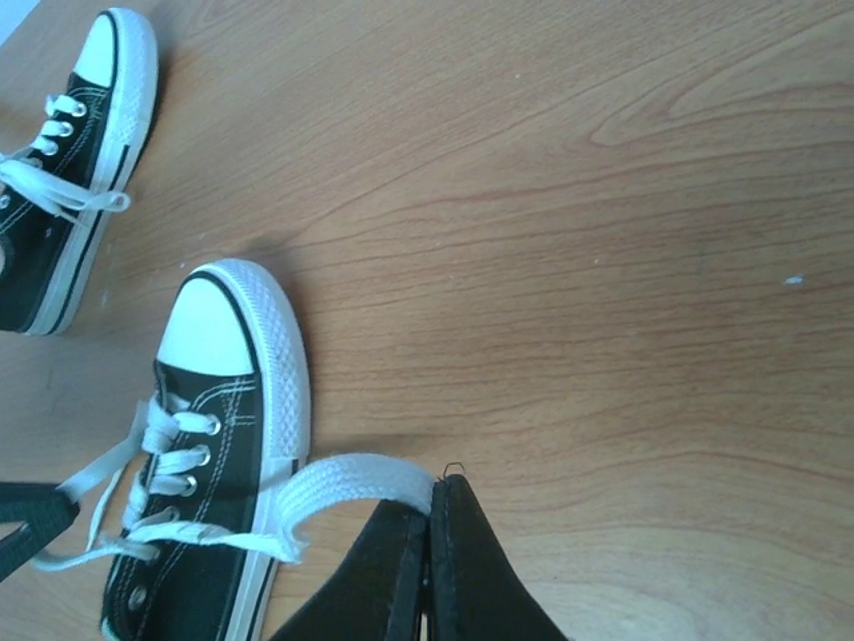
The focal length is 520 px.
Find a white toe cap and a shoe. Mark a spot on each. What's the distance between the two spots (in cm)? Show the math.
White toe cap: at (203, 341), depth ≈ 24.0 cm
Shoe: at (63, 180), depth ≈ 34.8 cm
Gap across the image ≈ 17.6 cm
Depth gap = 34.8 − 24.0 = 10.8 cm
Distance = √(gap across the image² + depth gap²) = √(17.6² + 10.8²) = 20.6 cm
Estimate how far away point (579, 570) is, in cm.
17.0
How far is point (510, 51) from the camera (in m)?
0.215
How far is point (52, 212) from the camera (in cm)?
36.4
